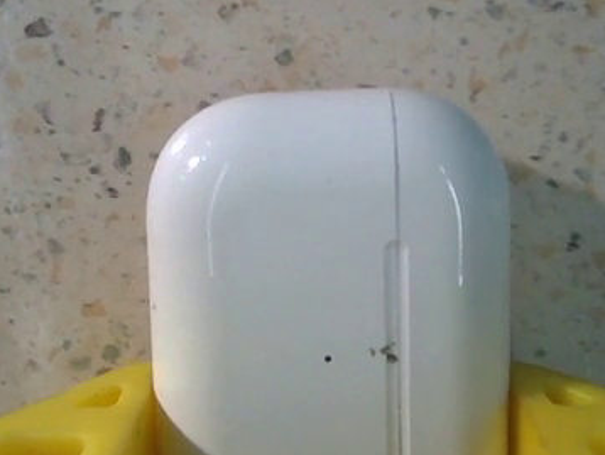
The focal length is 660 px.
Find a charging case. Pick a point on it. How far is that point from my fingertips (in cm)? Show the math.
Where the fingertips would meet: at (333, 399), depth ≈ 9.3 cm
Charging case: at (330, 224), depth ≈ 7.5 cm
Ahead = object depth − fingertip depth = 7.5 − 9.3 = -1.8 cm
Right of the fingertips ≈ -0.1 cm
Down from the fingertips ≈ -2.7 cm
Distance = √(ahead² + right² + down²) = √((-1.8)² + (-0.1)² + (-2.7)²) = 3.2 cm
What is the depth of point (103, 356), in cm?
9.5
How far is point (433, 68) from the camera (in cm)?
9.3
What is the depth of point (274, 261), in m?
0.075
